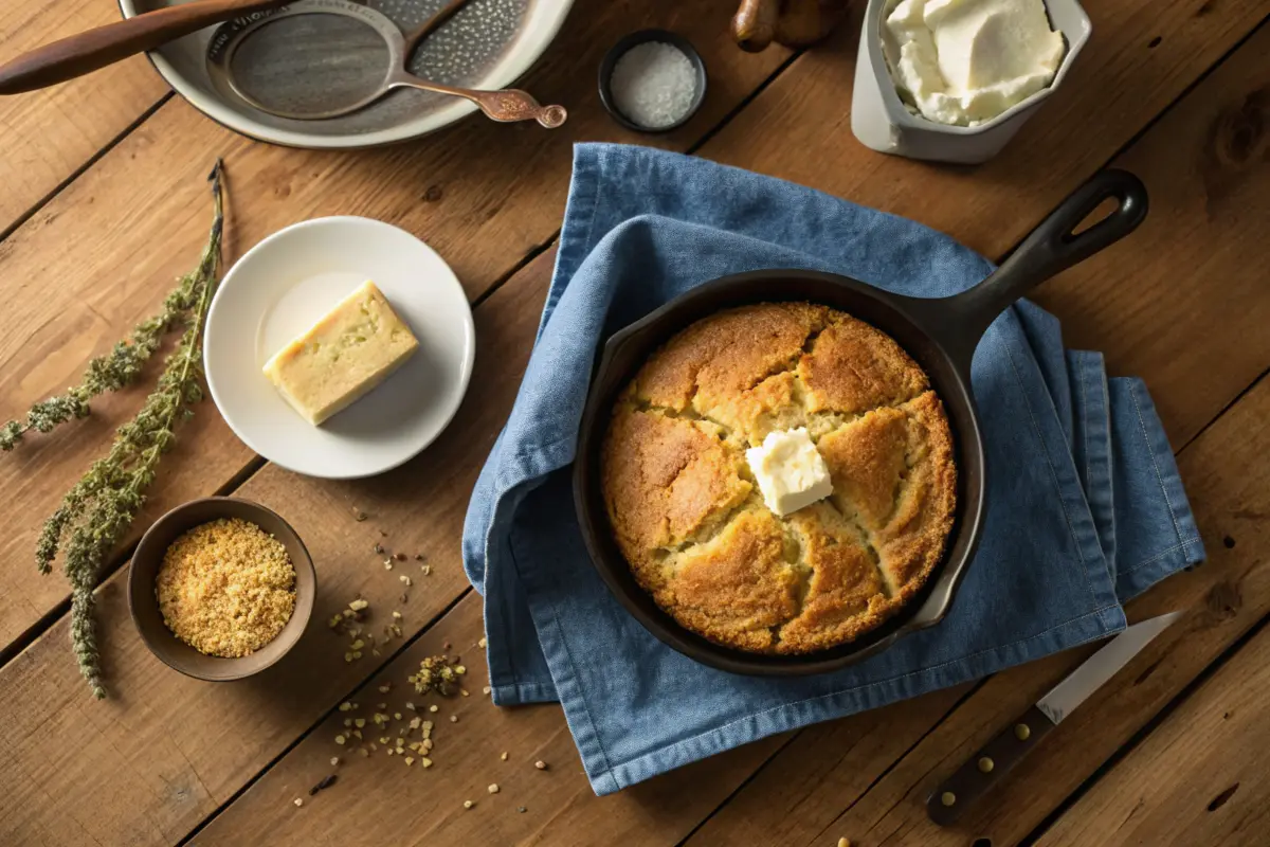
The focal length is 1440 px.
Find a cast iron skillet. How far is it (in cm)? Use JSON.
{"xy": [913, 332], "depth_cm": 73.9}
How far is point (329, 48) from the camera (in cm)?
84.4
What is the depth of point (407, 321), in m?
0.834
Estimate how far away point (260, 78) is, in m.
0.840
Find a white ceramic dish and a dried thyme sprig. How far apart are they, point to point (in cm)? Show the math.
White ceramic dish: pixel (307, 296), depth ≈ 83.6 cm
Dried thyme sprig: pixel (131, 458), depth ≈ 84.9 cm
Offset across the image ≈ 14.3 cm
Depth offset = 84.9 - 83.6 = 1.3 cm
Distance = √(offset across the image² + depth offset²) = √(14.3² + 1.3²) = 14.4 cm
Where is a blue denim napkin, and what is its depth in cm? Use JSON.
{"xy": [1033, 429], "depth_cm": 80.1}
